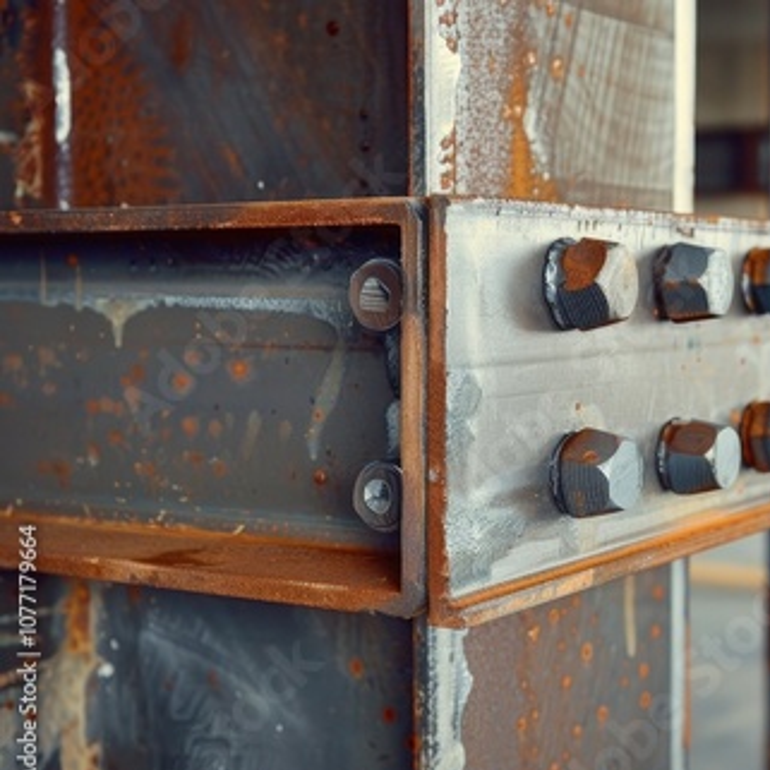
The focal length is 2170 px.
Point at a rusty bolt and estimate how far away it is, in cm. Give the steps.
Location: (588, 284)
Opposite edges: (543, 281), (636, 286)
Size in pixels = √((636 - 543)² + (286 - 281)²) = 93 px
Actual size ≈ 3.9 cm
Distance = focal length × actual size / size in pixels = 2170 × 3.9 / 93 = 91.0 cm
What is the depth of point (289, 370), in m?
0.95
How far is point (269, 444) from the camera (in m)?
0.96
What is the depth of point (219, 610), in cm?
102.5
